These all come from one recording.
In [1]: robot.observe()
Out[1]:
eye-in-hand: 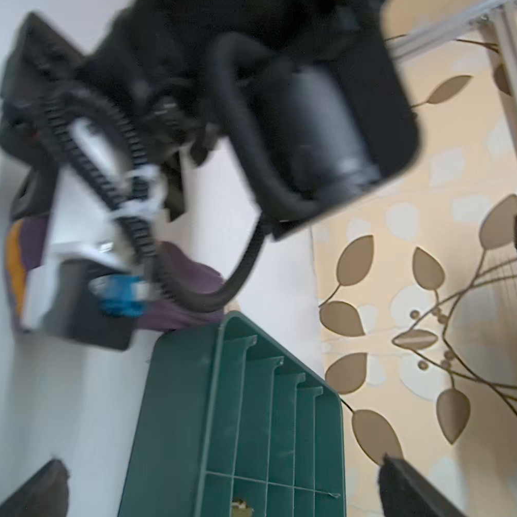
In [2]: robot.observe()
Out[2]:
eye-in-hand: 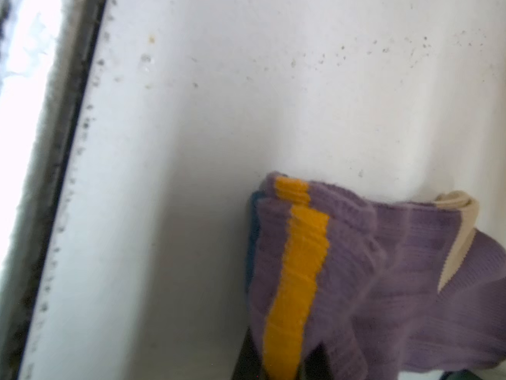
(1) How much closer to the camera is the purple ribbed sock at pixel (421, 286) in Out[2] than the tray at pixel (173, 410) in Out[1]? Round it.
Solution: 0.15 m.
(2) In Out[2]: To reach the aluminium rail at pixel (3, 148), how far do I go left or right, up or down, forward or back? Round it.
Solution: Left 0.06 m, up 0.07 m, back 0.01 m.
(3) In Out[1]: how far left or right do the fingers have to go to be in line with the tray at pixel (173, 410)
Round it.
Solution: Left 0.04 m.
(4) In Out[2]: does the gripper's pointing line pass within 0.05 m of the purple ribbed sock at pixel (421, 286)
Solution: No.
